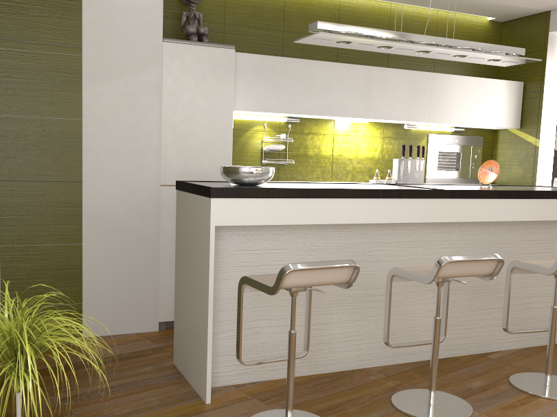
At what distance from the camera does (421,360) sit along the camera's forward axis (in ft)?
13.1

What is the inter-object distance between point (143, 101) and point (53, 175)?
79 centimetres

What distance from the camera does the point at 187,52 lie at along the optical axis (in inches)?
169

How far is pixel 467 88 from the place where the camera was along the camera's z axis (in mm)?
5532

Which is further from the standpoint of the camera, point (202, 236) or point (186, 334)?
point (186, 334)

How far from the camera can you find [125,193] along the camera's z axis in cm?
420

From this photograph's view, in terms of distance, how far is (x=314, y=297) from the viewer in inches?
142

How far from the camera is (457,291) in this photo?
13.3 ft

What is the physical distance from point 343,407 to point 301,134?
2.67 m

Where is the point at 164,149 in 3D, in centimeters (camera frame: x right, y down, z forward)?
(-81, -41, 429)

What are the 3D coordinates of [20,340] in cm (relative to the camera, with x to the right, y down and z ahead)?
(-76, 39, 177)

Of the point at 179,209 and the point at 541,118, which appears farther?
the point at 541,118

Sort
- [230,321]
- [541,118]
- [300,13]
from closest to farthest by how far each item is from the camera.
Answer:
1. [230,321]
2. [300,13]
3. [541,118]

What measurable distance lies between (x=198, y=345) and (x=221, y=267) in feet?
1.43

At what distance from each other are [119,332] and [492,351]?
261cm

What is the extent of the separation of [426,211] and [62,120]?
94.6 inches

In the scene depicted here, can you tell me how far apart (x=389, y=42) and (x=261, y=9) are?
171 centimetres

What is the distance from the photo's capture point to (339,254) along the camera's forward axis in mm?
3641

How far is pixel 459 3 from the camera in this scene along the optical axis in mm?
5392

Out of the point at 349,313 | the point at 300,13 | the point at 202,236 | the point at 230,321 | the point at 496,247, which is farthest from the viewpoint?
the point at 300,13

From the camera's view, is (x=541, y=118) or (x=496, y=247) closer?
(x=496, y=247)

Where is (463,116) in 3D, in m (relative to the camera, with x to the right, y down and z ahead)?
(1.66, -0.82, 5.54)

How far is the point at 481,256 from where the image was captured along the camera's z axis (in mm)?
2983
